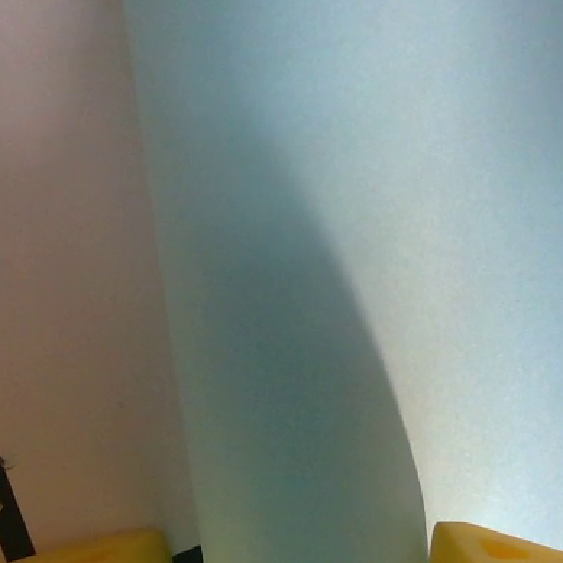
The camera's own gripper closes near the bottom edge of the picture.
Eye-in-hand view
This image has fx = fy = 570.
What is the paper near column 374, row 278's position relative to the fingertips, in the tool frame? 14mm right, 38mm up, 24mm forward
